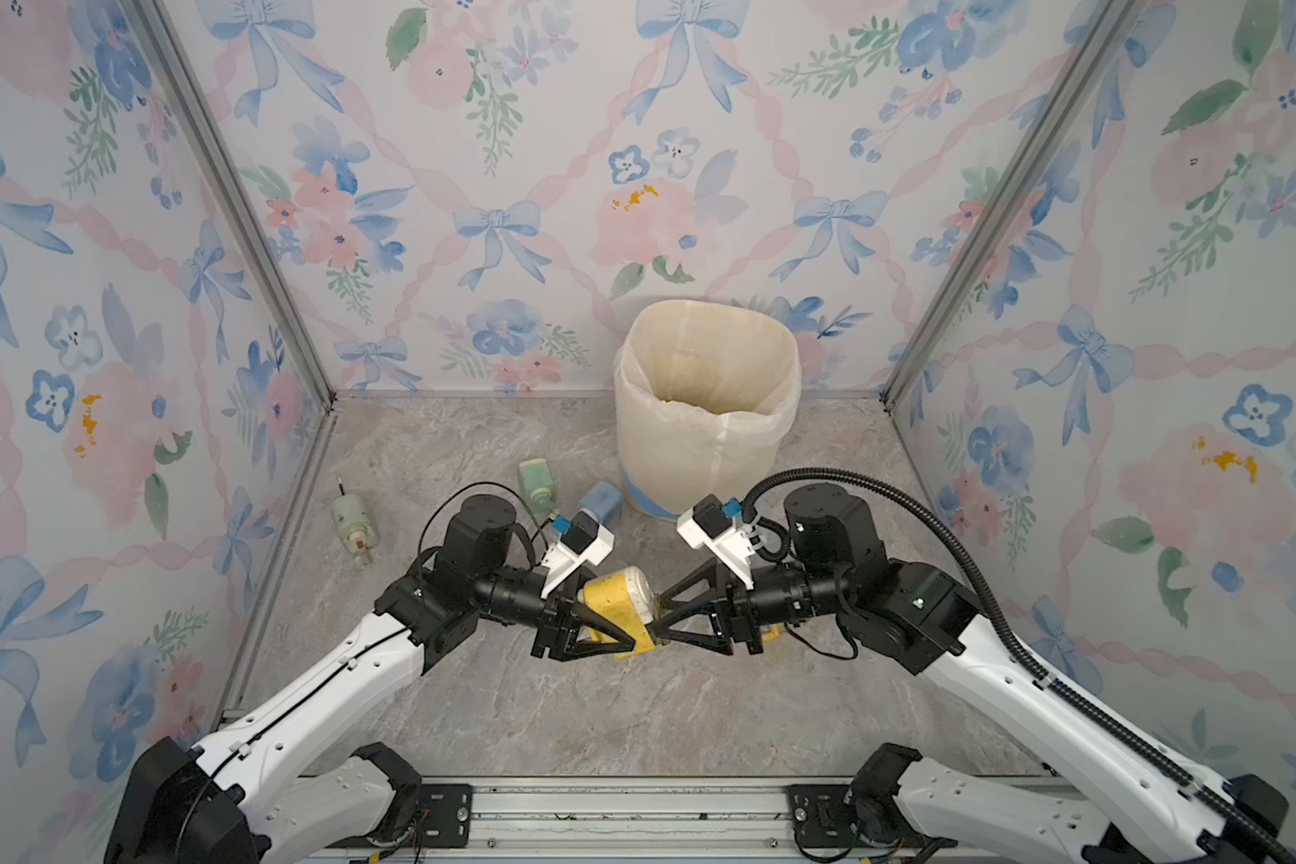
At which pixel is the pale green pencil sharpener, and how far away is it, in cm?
(355, 527), 94.3 cm
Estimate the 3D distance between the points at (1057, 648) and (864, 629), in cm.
56.9
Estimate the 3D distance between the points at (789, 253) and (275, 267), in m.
0.884
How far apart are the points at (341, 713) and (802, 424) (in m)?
0.999
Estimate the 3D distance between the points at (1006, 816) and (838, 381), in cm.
87.3
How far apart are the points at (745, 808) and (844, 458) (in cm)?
64.9
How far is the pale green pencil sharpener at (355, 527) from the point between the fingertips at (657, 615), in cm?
53.9
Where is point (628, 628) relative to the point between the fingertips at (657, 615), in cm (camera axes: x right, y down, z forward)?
-3.2, 0.9, -1.6
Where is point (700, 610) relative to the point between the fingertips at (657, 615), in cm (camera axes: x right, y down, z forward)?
3.4, -2.0, -5.5
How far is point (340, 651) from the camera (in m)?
0.512
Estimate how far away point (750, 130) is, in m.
0.872
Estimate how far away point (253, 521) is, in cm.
101.1
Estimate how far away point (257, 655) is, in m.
0.910
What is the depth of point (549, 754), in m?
0.808
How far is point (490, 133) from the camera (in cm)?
87.7
